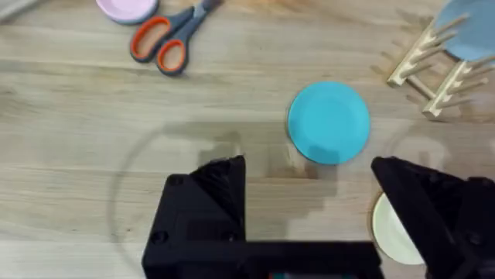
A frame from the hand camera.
Tell me how wide the pale blue plate seen at (329, 115) is. No need to be exact. 11 cm
Estimate depth: the pink dish. No need to be exact. 37 cm
